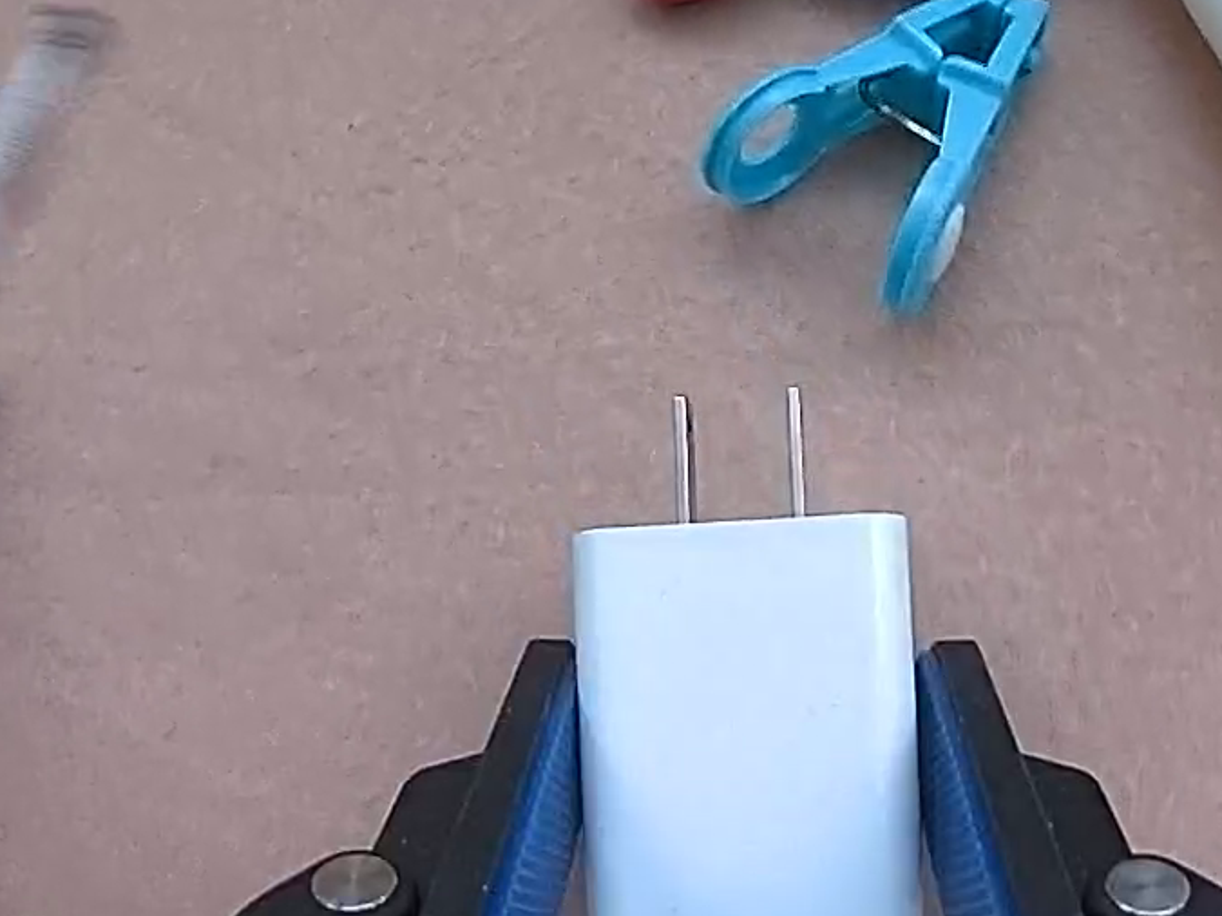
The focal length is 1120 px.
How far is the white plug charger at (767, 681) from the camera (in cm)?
11.4
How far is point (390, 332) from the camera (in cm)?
16.1
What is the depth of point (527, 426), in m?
0.153
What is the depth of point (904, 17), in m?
0.151
